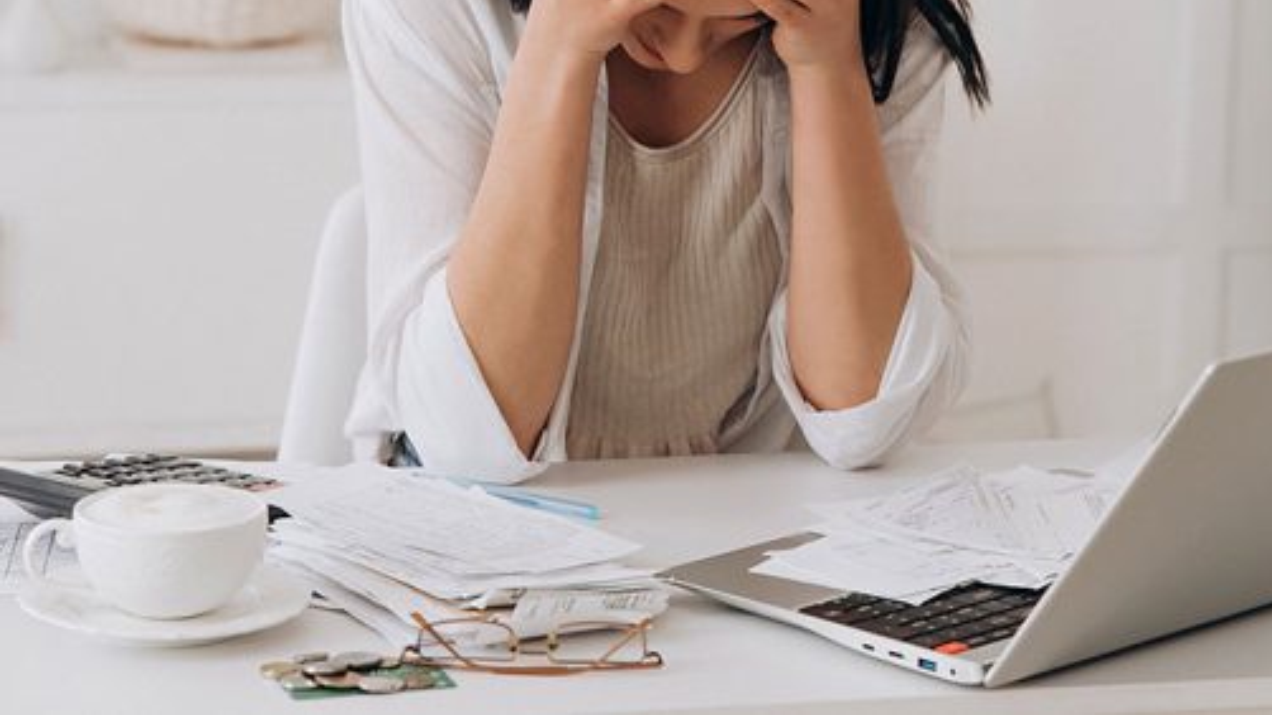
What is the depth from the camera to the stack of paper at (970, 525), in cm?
216.3
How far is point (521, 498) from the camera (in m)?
2.234
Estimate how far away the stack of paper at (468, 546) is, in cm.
207.0
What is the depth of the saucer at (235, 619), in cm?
196.6
